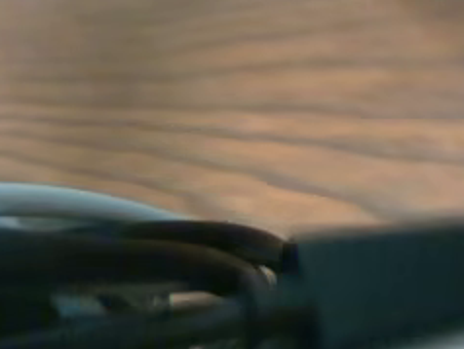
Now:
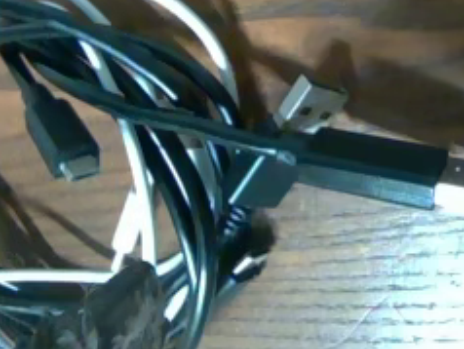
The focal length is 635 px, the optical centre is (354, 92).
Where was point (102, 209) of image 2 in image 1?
hidden
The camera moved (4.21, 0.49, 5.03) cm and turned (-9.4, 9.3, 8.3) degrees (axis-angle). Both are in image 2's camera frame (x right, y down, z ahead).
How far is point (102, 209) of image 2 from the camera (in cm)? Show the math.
In image 1: hidden, so can't triangulate
Estimated depth ≈ 17.9 cm
